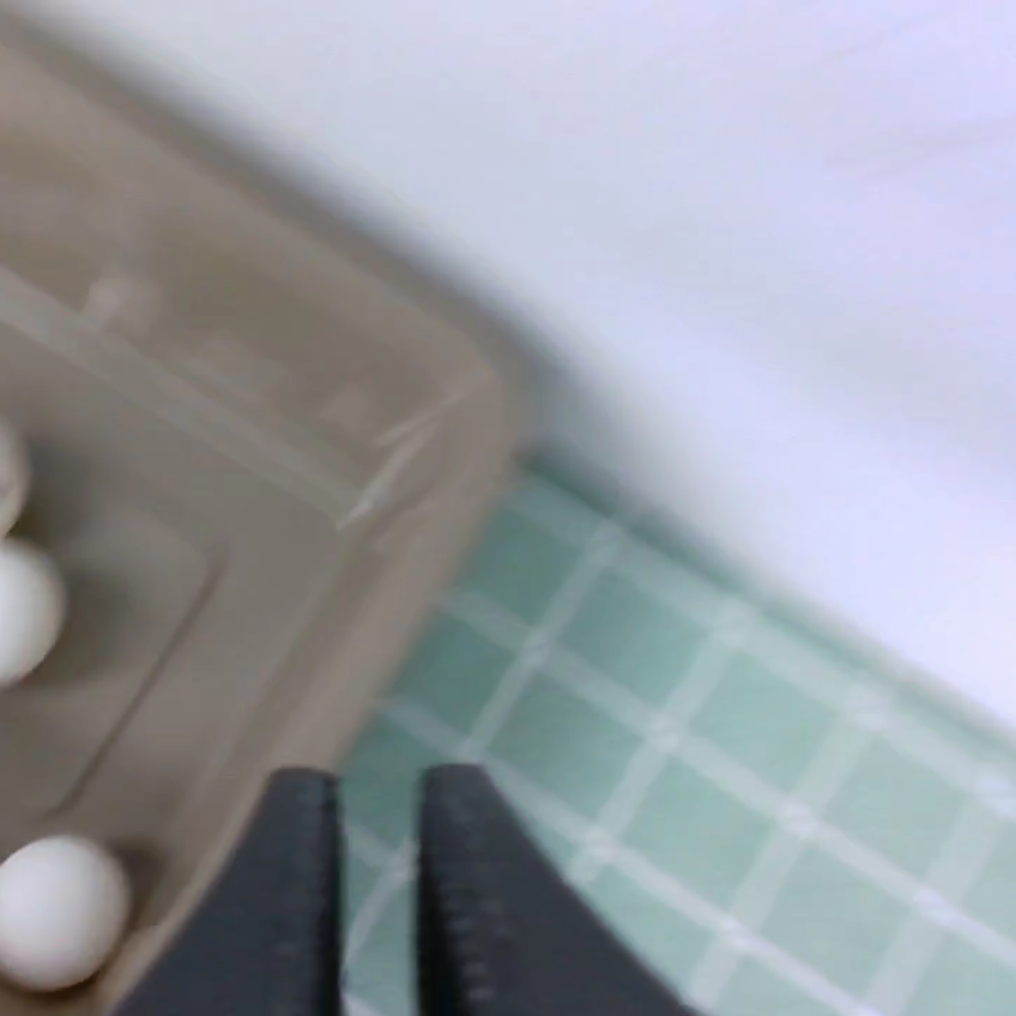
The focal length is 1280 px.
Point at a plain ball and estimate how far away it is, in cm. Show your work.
Position in the image: (55, 900)
Edge pixels: (4, 862), (103, 961)
Span in pixels = √((103 − 4)² + (961 − 862)²) = 140 px
Actual span ≈ 3.5 cm
Depth = focal length × actual span ÷ span in pixels = 1280 × 3.5 ÷ 140 = 32.0 cm
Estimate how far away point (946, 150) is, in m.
0.210
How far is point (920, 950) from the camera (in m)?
0.349
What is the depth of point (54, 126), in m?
0.331
